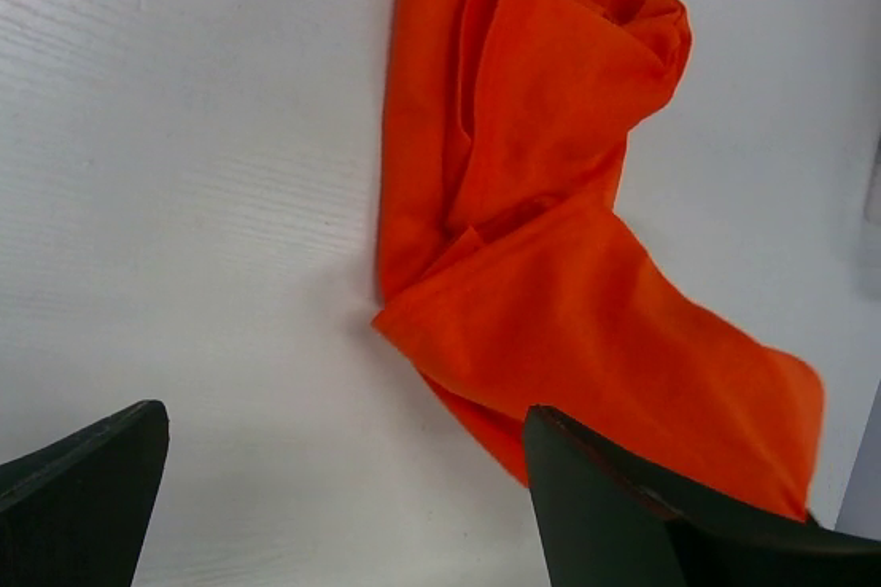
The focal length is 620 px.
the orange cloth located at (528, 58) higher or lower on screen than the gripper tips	higher
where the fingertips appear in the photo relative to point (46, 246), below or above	below
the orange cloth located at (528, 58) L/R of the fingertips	right
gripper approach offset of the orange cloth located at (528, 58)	203 mm
